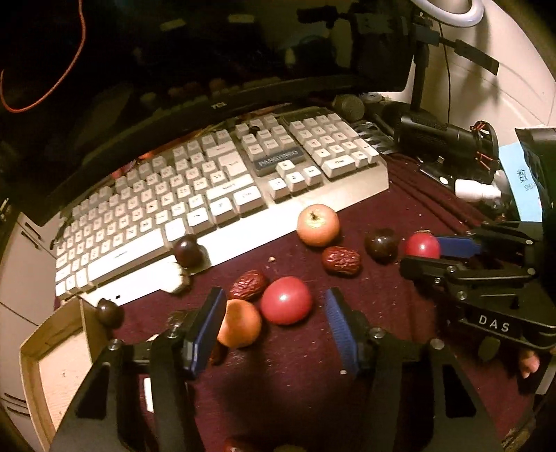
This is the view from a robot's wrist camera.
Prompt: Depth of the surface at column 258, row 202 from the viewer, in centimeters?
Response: 19.3

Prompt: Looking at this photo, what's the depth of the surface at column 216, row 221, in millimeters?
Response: 187

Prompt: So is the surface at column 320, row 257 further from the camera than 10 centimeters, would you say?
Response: yes

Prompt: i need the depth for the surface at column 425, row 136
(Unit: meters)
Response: 0.197

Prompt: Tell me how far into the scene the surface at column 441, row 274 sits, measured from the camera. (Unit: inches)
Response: 4.3

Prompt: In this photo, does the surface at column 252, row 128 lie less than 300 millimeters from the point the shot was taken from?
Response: yes

